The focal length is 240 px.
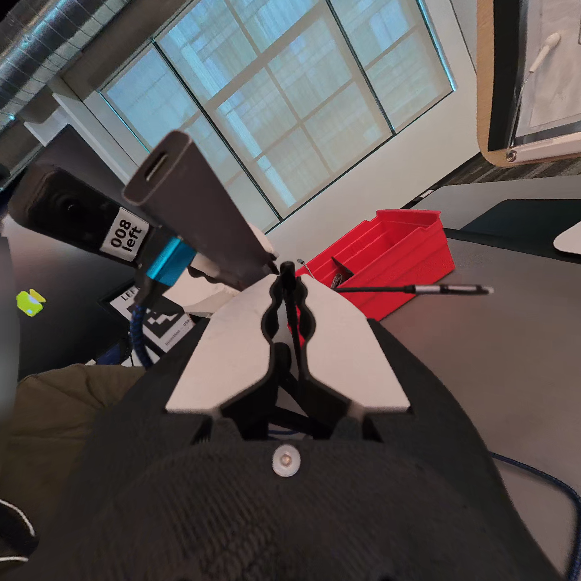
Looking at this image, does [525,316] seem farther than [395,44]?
No

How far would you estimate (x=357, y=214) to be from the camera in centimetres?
287.6

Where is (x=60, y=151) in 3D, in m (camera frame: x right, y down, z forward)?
(-1.149, -0.695, 1.219)

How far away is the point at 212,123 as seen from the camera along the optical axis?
2562 mm

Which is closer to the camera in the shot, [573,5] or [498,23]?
[573,5]

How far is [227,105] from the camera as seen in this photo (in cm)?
252.7

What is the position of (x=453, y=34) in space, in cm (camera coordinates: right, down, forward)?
(159.4, -250.5, 238.4)

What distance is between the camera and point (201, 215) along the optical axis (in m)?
0.076

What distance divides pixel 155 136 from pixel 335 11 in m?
2.146

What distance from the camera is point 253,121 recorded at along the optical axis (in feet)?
8.503

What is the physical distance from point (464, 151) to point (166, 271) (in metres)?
3.648

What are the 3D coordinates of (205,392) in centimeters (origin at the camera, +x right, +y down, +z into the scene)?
(-2.4, 2.8, 6.8)

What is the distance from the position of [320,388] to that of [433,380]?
33mm

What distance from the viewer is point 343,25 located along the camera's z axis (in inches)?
93.87

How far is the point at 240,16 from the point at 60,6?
1.453 metres

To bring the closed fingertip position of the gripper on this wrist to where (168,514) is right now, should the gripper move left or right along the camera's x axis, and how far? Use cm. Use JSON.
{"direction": "left", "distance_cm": 2.0}

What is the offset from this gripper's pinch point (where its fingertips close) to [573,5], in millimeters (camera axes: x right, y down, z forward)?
(233, -226, 55)

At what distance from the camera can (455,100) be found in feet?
8.429

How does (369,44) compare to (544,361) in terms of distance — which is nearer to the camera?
(544,361)

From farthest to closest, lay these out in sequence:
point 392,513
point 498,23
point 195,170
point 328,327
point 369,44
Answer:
point 369,44
point 498,23
point 328,327
point 195,170
point 392,513

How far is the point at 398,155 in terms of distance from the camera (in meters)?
2.708

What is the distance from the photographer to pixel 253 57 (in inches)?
95.20

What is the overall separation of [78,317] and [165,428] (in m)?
1.926

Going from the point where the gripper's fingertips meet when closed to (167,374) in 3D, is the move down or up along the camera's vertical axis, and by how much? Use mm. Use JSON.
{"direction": "down", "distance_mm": 32}

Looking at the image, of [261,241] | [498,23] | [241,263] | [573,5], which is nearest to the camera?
[241,263]

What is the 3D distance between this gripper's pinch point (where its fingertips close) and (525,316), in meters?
0.289

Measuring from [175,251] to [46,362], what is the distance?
7.102 ft
